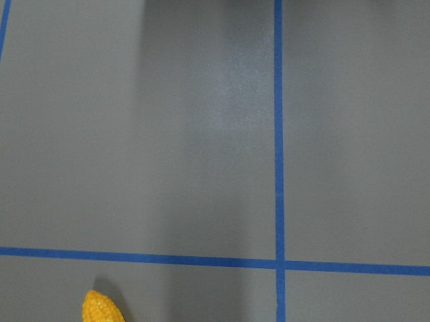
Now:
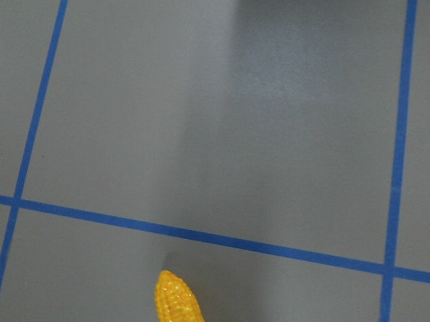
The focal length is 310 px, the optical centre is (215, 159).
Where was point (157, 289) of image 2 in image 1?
[83, 307]
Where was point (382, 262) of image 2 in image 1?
[274, 258]
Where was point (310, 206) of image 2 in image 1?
[211, 218]
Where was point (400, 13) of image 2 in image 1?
[268, 49]
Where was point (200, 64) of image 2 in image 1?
[111, 110]
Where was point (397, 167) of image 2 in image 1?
[278, 176]
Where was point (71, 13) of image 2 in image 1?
[1, 78]
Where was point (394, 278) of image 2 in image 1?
[286, 270]
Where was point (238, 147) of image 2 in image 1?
[148, 176]
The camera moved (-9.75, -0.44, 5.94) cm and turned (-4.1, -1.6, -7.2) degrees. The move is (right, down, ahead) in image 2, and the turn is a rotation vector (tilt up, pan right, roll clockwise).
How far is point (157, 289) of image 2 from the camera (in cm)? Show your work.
Match in image 1: (83, 307)
Lens distortion: small
With the camera's turn undone = (83, 307) rotated by (4.1, 1.6, 7.2) degrees = (81, 263)
Parallax in x = 81 - 157 = -76 px
Pixels from centre = 81 - 215 = -134 px
Depth = (focal length · move right - pixels from centre · move ahead) / parallax = (310 · (-9.75) - (-134) · 5.94) / (-76) = (-3022.5 - (-795.96)) / (-76) = -2226.54 / (-76) = 29.3 cm
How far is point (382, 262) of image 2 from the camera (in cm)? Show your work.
Match in image 1: (274, 258)
Lens distortion: small
With the camera's turn undone = (274, 258) rotated by (4.1, 1.6, 7.2) degrees = (270, 242)
Parallax in x = 270 - 382 = -112 px
Pixels from centre = 270 - 215 = 55 px
Depth = (focal length · move right - pixels from centre · move ahead) / parallax = (310 · (-9.75) - 55 · 5.94) / (-112) = (-3022.5 - 326.7) / (-112) = -3349.2 / (-112) = 29.9 cm
